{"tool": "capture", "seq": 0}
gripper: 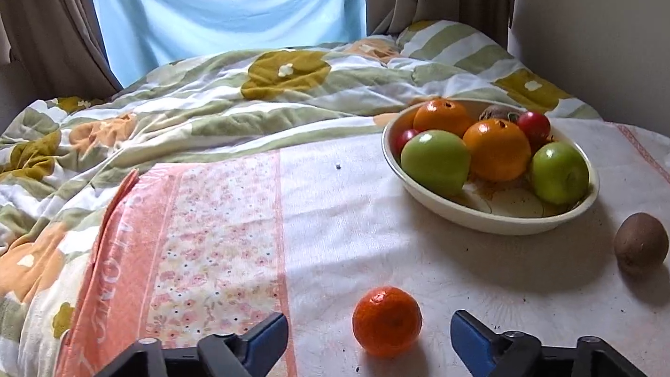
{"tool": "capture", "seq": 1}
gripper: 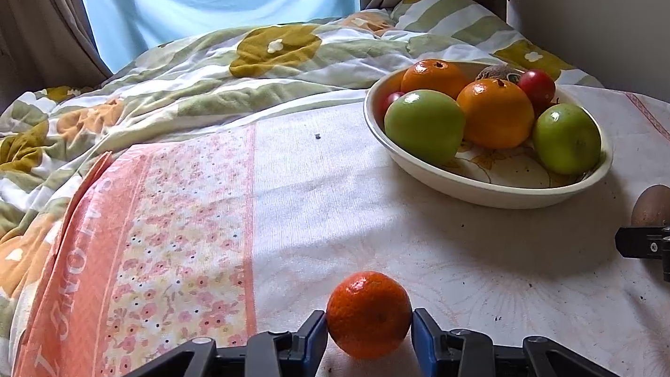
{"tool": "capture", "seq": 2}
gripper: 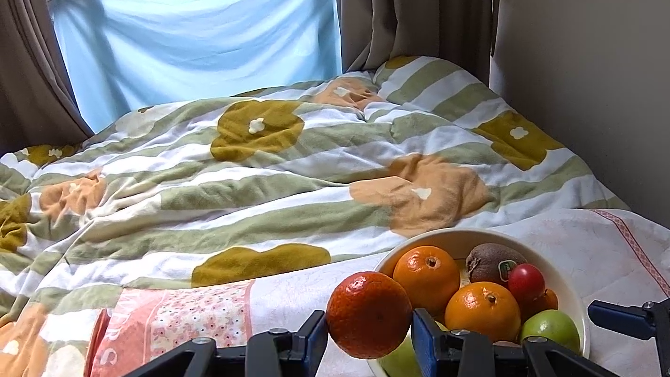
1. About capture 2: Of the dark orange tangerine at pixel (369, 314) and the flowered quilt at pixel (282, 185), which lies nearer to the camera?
The dark orange tangerine
